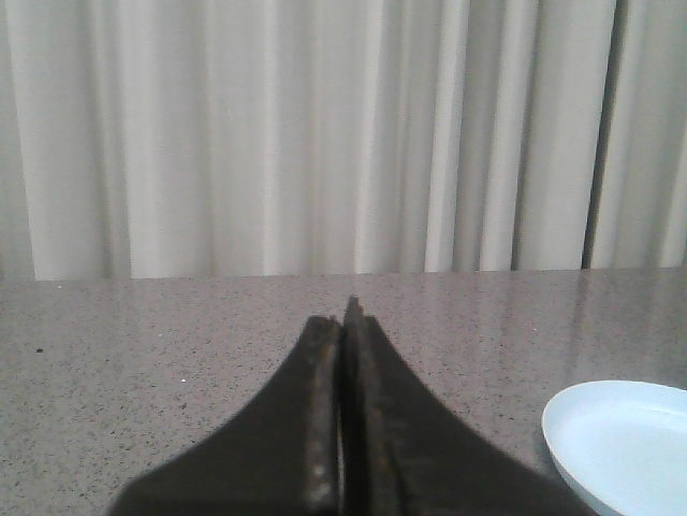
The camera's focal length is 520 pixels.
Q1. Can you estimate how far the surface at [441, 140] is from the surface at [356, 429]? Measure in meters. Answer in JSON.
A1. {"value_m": 0.687}

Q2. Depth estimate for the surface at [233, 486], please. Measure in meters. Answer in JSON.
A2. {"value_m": 0.059}

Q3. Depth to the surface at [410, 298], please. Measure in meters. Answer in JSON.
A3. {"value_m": 0.693}

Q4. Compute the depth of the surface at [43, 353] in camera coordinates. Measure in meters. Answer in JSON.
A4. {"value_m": 0.533}

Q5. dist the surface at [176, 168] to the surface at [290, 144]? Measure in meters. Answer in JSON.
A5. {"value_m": 0.157}

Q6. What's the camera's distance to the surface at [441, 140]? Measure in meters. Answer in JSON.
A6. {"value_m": 0.742}

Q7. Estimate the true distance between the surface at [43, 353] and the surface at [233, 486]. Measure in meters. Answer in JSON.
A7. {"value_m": 0.563}

